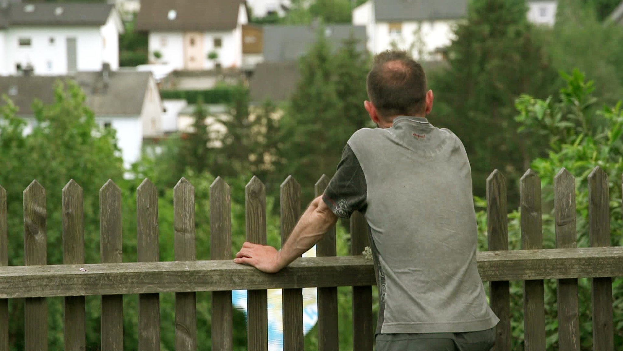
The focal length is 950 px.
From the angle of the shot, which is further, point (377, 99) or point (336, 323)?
point (336, 323)

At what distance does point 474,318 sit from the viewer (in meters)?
3.12

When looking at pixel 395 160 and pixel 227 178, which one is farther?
pixel 227 178

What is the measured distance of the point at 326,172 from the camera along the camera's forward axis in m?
44.1

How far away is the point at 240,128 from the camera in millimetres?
51969

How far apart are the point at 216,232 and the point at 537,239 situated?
1315 mm

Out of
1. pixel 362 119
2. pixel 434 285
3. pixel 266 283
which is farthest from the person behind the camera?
pixel 362 119

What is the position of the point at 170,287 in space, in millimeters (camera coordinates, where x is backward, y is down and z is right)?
(-3697, 435, -545)

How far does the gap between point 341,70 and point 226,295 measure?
44.7m

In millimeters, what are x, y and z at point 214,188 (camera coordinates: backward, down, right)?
(-3742, 50, -380)

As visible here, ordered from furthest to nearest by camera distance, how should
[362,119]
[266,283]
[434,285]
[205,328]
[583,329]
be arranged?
[362,119], [205,328], [583,329], [266,283], [434,285]

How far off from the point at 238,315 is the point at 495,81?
738 inches

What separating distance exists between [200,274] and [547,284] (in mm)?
2170

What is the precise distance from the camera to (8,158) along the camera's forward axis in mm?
22797

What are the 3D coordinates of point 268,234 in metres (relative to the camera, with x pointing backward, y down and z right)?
(-29.61, 1.83, -1.33)

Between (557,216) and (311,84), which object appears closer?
(557,216)

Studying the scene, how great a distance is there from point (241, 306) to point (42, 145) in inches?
710

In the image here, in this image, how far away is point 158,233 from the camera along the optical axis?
381 cm

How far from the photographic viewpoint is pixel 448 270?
311 cm

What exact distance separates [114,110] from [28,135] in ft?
158

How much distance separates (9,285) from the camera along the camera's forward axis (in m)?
3.60

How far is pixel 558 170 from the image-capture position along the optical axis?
17.5ft

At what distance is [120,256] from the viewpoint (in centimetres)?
373
